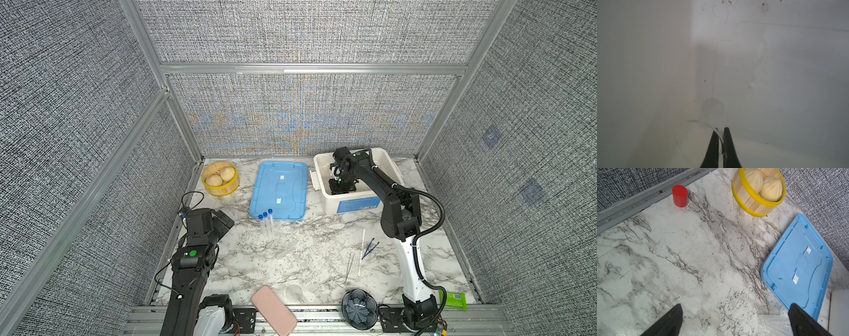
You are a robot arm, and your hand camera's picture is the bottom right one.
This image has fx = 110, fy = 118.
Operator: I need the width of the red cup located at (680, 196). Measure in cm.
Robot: approx. 3.1 cm
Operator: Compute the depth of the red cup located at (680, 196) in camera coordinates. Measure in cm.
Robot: approx. 22.8 cm
